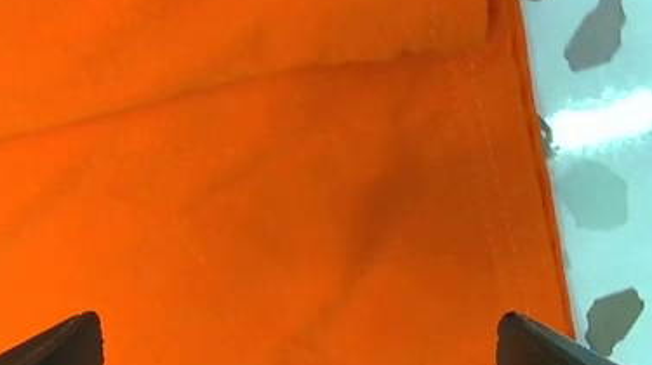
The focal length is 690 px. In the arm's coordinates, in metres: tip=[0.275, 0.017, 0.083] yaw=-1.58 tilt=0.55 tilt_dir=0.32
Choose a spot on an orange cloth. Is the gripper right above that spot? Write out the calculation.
Orange cloth: at (176, 80)
Going straight down, the gripper lands at: (345, 226)
Gap right in the picture: about -0.051 m
Gap up in the picture: about 0.045 m
Picture right, in the arm's axes = (cos(yaw), sin(yaw)) = (cos(-1.58), sin(-1.58)) = (-0.009, -1.000)
Picture up, in the arm's axes = (-sin(yaw), cos(yaw)) = (1.000, -0.009)
Move = gap right * picture right + gap up * picture up = -0.051 * (-0.009, -1.000) + 0.045 * (1.000, -0.009) = (0.045, 0.051) m
Goal = tip + move = (0.275, 0.017) + (0.045, 0.051) = (0.320, 0.068) m
Distance to move = sqrt(0.045^2 + 0.051^2) = 0.068 m
Lined up (within 0.02 m)? 0.068 >= 0.02, so no
